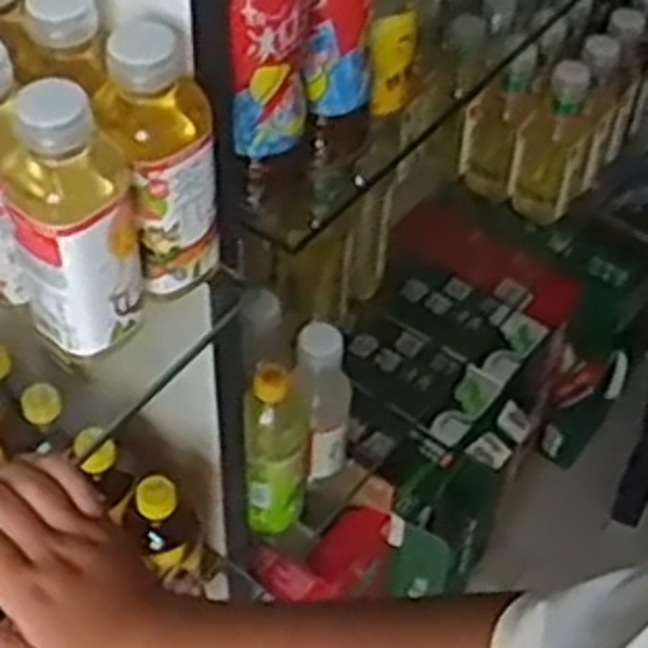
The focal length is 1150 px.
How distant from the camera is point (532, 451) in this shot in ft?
6.404

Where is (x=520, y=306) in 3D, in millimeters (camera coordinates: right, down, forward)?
(274, -25, 1635)

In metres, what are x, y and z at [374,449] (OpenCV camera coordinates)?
(0.064, 0.158, 1.461)

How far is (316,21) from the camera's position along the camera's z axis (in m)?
0.736

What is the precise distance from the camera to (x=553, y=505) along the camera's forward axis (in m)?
2.025

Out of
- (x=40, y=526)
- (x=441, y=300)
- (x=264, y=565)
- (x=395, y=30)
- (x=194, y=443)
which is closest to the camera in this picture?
(x=40, y=526)

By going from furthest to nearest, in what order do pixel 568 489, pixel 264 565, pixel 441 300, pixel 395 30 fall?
pixel 568 489
pixel 441 300
pixel 264 565
pixel 395 30

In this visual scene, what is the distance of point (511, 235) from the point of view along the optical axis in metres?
1.643

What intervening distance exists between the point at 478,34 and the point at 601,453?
870 mm

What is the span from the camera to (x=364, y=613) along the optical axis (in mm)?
633

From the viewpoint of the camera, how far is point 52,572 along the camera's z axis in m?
0.628

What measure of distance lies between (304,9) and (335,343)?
1.241 feet

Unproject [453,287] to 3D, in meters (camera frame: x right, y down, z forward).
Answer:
(0.182, -0.051, 1.639)

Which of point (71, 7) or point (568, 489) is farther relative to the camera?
point (568, 489)

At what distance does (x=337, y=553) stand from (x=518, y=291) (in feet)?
1.558

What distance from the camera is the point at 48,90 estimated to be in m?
0.592

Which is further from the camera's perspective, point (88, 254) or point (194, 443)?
point (194, 443)

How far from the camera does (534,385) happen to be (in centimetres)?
183.0

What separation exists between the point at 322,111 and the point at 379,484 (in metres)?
0.692

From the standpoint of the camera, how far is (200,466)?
3.392 ft

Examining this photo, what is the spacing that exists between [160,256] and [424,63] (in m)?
0.777

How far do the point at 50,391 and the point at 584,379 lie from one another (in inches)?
42.37

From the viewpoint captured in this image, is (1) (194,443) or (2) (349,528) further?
(2) (349,528)
